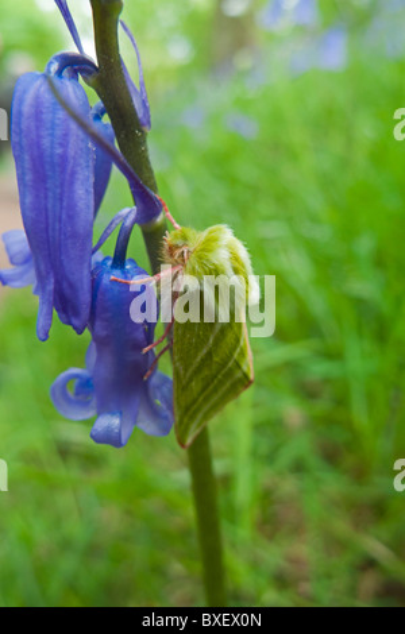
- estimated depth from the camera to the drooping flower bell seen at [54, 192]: 6 cm.
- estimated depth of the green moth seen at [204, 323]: 7 cm.
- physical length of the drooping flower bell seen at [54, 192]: 2 cm.
